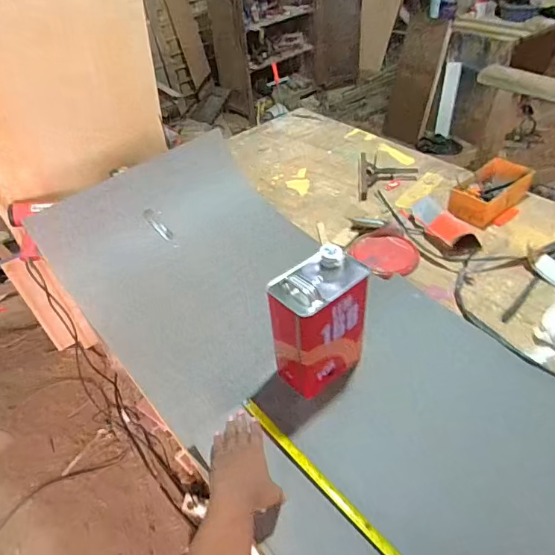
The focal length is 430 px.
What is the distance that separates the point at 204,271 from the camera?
111.6cm

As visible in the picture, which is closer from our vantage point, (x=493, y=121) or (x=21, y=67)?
(x=21, y=67)

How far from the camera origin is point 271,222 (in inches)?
51.10

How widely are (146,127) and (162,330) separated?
78.0 cm

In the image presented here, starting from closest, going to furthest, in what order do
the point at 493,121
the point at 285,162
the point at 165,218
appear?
the point at 165,218
the point at 285,162
the point at 493,121

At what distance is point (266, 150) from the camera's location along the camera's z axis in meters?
1.70

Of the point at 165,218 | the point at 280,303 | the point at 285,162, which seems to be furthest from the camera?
the point at 285,162

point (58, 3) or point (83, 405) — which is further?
point (83, 405)

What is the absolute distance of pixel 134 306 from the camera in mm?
1031

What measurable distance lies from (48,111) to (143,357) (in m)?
0.80

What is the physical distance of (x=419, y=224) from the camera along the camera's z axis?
49.15 inches

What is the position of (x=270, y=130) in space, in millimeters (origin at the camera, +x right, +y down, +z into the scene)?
(-30, -609, 1801)

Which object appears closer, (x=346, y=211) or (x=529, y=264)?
(x=529, y=264)

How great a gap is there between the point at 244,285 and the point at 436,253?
1.753 ft

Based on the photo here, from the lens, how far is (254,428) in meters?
0.76

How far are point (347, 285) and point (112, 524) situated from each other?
4.486ft

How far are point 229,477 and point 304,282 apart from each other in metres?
0.32

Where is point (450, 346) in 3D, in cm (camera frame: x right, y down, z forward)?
(39.8, 15.9, 99.2)

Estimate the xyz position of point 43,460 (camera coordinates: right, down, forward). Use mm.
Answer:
(-943, 738, 1734)

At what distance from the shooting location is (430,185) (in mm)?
1444

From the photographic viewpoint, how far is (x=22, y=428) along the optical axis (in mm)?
1839

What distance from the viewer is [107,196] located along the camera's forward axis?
1190 millimetres

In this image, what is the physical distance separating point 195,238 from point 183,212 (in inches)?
4.68
